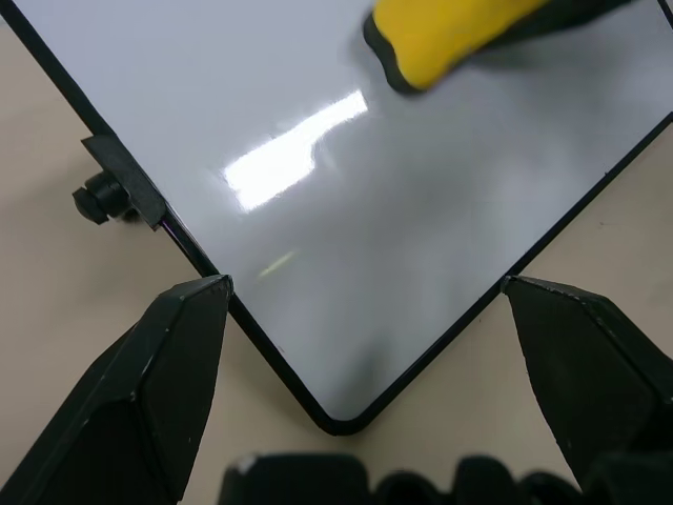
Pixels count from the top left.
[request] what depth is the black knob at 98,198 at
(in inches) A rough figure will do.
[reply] approx. 5 in
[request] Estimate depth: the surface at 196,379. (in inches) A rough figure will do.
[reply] approx. 3 in
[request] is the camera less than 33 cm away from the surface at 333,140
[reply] yes
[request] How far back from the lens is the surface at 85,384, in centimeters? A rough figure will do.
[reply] approx. 6 cm
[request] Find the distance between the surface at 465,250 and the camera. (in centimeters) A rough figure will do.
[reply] approx. 15 cm
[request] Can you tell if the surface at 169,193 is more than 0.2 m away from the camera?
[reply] no
